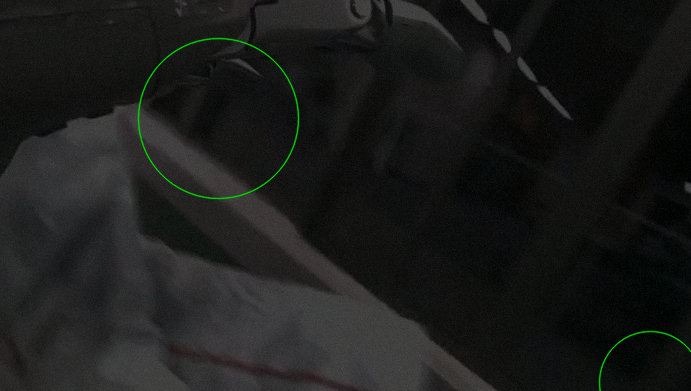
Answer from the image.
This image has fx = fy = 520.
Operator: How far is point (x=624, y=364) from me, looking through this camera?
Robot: About 221 cm from the camera.
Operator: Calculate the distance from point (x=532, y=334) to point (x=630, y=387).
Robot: About 43 cm.
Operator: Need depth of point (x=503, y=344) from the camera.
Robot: Looks like 245 cm.
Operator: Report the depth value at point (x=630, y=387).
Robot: It's about 219 cm away.
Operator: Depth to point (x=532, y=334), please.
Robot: Around 240 cm.
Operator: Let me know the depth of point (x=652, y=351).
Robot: The camera is 217 cm from point (x=652, y=351).
